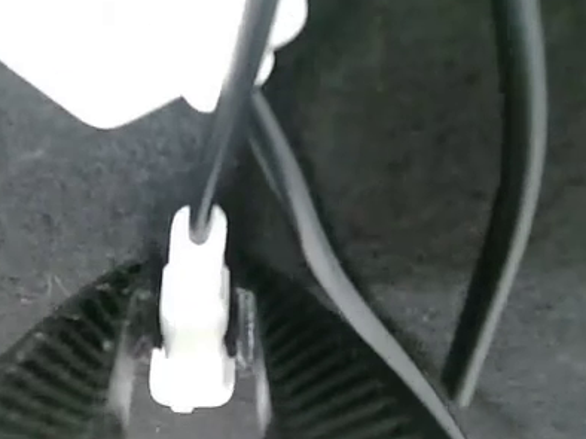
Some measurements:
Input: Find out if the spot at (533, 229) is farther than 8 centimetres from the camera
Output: yes
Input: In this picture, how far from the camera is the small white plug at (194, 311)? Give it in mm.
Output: 113 millimetres
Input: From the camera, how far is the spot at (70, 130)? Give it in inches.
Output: 3.8 inches
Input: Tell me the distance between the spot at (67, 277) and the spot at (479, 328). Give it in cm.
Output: 7.8 centimetres
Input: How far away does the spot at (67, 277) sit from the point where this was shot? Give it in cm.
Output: 12.3 centimetres
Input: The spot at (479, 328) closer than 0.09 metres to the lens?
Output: no
